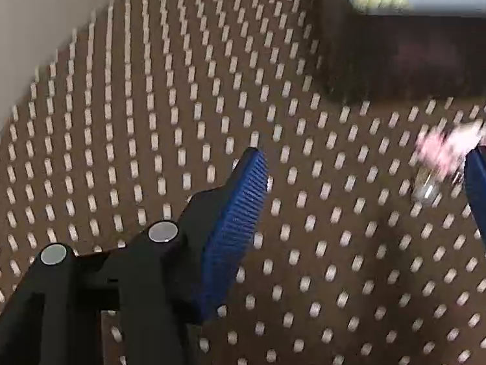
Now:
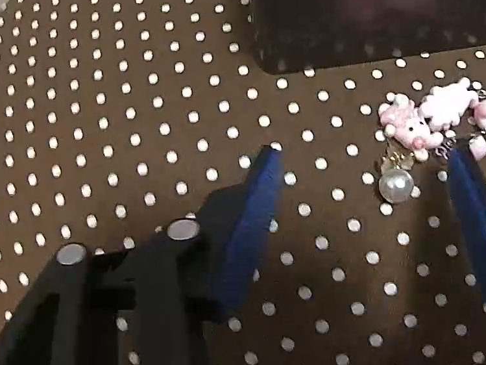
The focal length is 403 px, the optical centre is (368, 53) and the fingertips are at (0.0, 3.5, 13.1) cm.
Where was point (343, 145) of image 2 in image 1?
[386, 166]
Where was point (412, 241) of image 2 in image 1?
[430, 248]
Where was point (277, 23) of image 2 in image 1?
[346, 67]
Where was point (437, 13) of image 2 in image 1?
[461, 69]
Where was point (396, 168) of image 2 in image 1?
[424, 185]
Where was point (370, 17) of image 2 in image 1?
[413, 69]
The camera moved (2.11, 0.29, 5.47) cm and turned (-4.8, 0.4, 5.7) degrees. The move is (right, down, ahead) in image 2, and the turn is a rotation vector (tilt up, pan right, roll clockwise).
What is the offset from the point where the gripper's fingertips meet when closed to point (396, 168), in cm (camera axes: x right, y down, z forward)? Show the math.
Same point in image 1: (424, 185)
Lens distortion: too large to triangulate
Depth ≈ 12.6 cm
Right of the camera = (x - centre x) × depth / focal length = (396 - 368) × 12.6 / 403 = 0.9 cm
Down from the camera = (y - centre y) × depth / focal length = (168 - 53) × 12.6 / 403 = 3.6 cm
Offset = (right, down, depth) - fingertips = (0.9, 3.6, 12.6) - (0.0, 3.5, 13.1) = (0.9, 0.1, -0.5) cm
Between the fingers? yes
